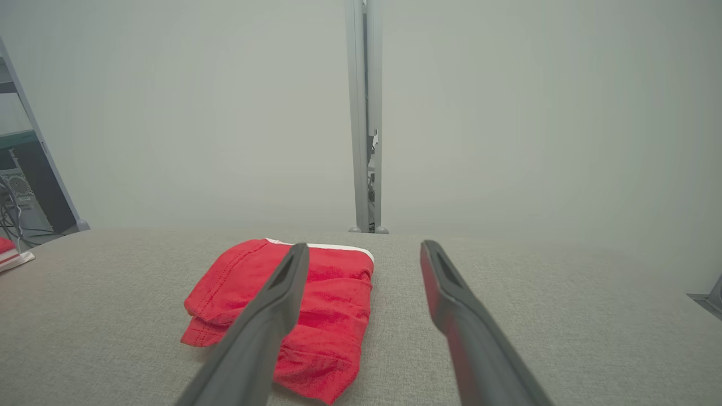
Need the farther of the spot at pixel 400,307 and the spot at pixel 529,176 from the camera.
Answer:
the spot at pixel 529,176
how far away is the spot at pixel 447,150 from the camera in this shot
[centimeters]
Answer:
about 68.6 centimeters
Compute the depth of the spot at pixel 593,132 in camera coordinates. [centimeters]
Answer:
about 61.3 centimeters
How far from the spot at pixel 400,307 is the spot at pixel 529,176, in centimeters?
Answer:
about 56.0 centimeters
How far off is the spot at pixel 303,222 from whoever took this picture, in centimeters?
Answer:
about 81.1 centimeters
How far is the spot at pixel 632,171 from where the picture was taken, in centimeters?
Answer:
about 62.7 centimeters
